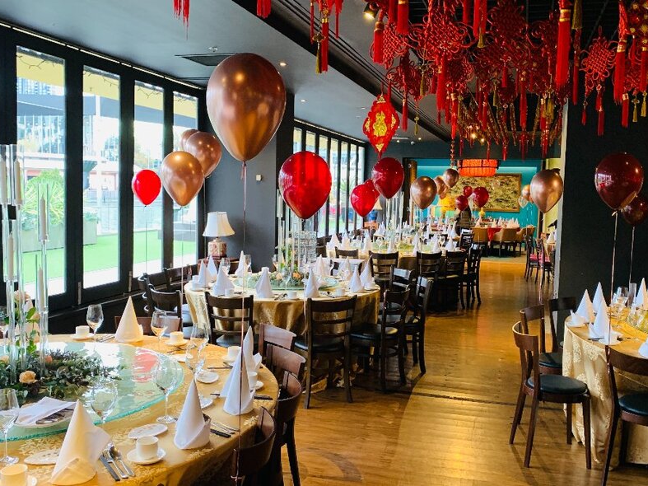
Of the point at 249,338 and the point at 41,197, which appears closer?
the point at 41,197

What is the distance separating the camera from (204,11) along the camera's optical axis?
206 inches

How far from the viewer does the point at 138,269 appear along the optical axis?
779cm

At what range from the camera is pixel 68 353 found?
9.71 feet

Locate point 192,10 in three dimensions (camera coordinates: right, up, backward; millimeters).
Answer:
(-1157, 2043, -5124)

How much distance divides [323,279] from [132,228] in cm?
281

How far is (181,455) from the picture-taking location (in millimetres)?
2154

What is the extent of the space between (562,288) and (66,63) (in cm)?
625

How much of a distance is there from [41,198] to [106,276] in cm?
486

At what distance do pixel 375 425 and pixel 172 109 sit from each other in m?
5.66

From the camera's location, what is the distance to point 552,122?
38.0 ft

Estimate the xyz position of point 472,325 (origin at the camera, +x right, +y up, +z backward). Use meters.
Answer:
(2.15, -1.20, -8.53)

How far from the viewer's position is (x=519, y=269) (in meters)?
15.7

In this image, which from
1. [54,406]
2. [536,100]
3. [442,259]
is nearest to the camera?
[54,406]

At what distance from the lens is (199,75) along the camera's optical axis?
26.9ft

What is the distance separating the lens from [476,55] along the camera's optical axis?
611 centimetres

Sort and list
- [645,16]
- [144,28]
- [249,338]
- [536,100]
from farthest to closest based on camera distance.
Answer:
[536,100] > [144,28] > [645,16] > [249,338]

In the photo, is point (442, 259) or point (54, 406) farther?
point (442, 259)

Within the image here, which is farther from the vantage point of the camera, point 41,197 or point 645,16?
point 645,16

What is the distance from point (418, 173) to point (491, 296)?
11.8 meters

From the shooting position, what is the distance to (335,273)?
701 centimetres

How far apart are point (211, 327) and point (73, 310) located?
2.02 m

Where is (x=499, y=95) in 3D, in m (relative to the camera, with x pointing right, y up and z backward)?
(2.30, 1.93, -7.72)
